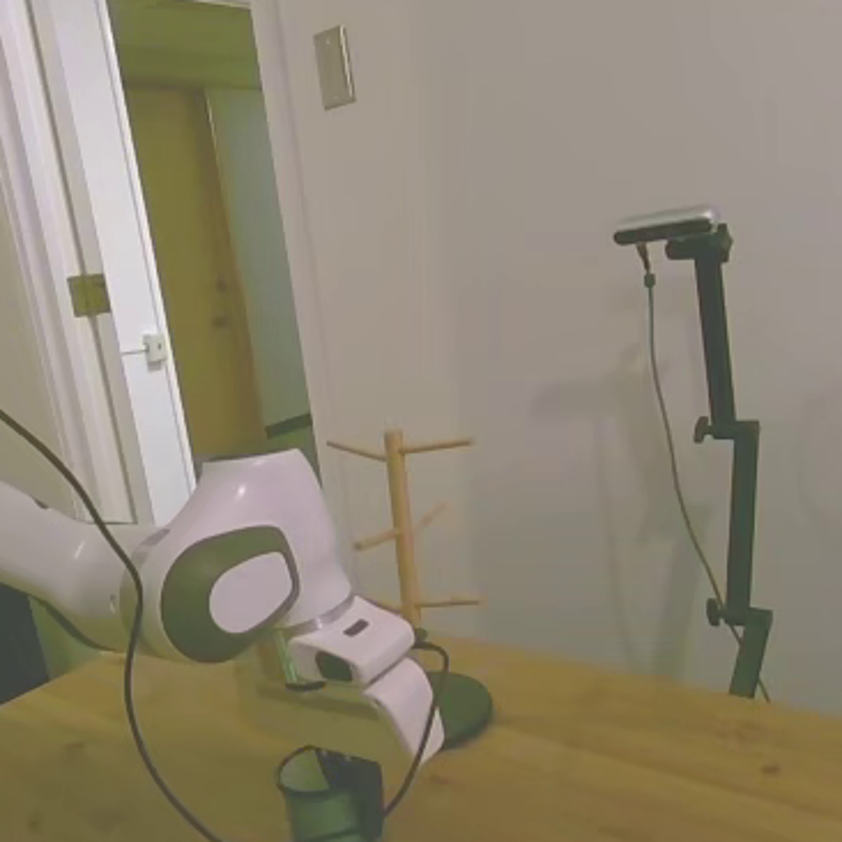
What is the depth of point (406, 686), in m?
0.659
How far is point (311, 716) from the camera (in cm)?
72.7
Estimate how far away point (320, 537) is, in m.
0.669
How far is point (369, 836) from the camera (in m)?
0.753
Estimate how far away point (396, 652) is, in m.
0.661
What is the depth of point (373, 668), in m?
0.645
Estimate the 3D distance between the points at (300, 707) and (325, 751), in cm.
4.6
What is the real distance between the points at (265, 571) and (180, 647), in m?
0.075
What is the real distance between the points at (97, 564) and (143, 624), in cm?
7.3
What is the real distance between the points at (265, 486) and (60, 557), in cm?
15.5
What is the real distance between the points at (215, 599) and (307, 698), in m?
0.176
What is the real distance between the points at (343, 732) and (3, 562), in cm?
28.5
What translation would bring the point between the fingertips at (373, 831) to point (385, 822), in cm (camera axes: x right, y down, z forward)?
1.0, -0.9, -0.4
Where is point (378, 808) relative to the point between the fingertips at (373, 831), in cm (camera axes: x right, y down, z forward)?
0.4, -2.5, -1.4
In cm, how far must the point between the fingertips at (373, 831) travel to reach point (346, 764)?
7.7
